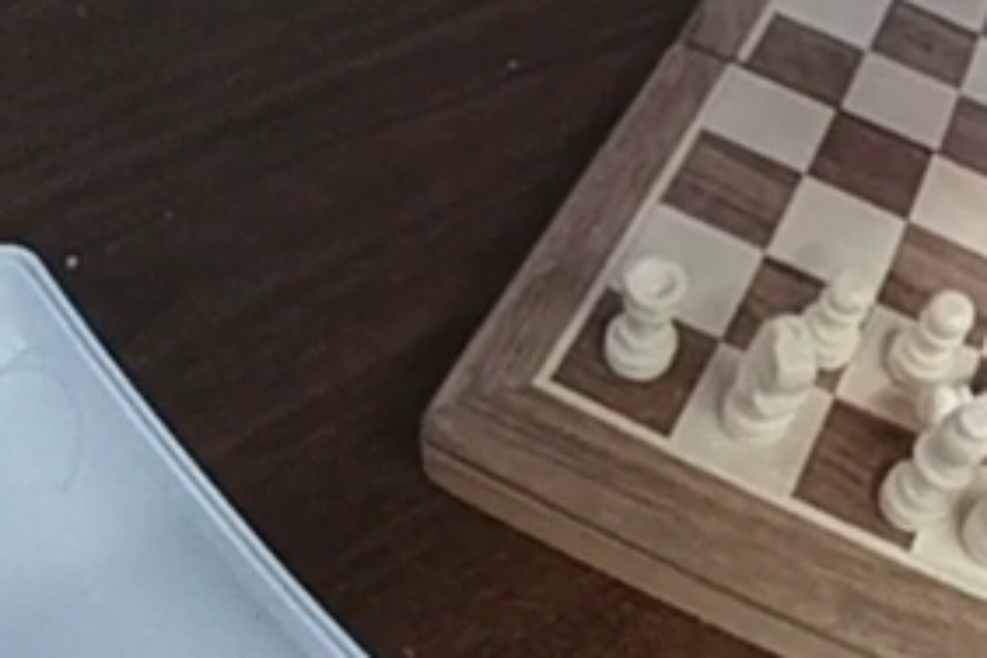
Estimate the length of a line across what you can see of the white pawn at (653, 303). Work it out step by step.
Actual span: about 3.0 cm
Edge pixels: (628, 379), (668, 260)
Apparent span = sqrt((668 - 628)^2 + (379 - 260)^2) = 126 px
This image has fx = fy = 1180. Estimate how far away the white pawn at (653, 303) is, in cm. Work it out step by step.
Distance = focal length * actual span / apparent span = 1180 * 3.0 / 126 = 28.1 cm
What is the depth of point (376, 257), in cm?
31.7
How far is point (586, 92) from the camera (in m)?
0.363
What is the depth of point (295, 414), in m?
0.285
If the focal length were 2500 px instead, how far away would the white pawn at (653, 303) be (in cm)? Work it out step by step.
Distance = focal length * actual span / apparent span = 2500 * 3.0 / 126 = 59.5 cm
